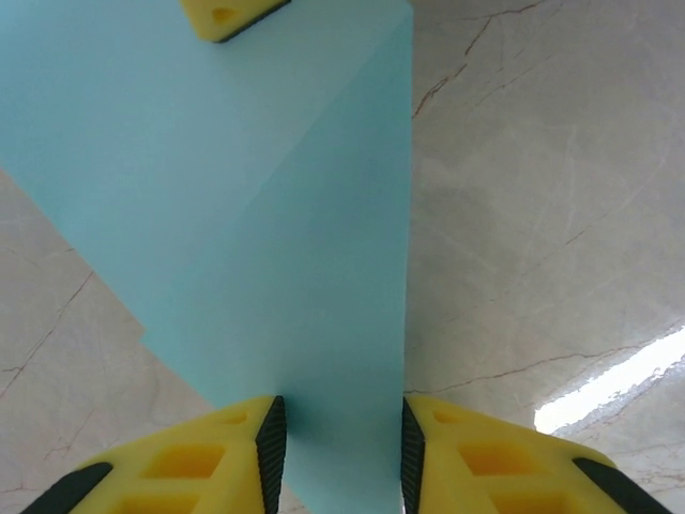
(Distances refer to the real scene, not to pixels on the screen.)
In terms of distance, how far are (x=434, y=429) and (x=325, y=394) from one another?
44 millimetres

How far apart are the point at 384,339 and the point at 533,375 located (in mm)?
37

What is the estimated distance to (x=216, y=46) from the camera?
10.9 cm

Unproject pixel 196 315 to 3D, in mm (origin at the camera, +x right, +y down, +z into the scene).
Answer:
(-39, 16, 118)

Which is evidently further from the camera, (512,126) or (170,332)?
(170,332)

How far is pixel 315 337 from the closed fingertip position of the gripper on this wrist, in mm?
24

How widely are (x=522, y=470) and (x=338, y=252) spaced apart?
0.06m

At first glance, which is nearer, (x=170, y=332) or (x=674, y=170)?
(x=674, y=170)

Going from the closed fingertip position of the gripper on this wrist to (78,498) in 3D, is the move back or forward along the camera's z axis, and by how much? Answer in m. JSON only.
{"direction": "back", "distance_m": 0.039}

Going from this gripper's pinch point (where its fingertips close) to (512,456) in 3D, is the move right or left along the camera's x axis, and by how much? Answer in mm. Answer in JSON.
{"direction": "right", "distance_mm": 28}

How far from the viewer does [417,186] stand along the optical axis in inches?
4.10

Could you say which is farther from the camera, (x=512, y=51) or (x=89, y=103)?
(x=89, y=103)

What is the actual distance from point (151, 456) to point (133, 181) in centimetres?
8.2

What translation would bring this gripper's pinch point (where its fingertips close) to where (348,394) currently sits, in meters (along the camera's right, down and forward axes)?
(0.002, 0.000, 0.017)

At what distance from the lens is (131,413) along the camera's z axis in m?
0.13

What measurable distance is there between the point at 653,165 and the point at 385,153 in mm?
60

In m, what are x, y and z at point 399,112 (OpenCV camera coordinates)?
(0.016, -0.036, 0.104)

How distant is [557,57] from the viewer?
9.6 cm

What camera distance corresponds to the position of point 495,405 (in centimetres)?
10.3

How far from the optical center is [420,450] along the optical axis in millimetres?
72

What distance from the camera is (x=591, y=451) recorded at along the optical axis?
64mm

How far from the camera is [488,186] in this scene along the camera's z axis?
10.1 centimetres

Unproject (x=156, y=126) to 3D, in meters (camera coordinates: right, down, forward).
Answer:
(-0.050, -0.036, 0.115)

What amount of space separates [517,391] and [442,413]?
0.03 m

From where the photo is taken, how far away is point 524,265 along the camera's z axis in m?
0.10
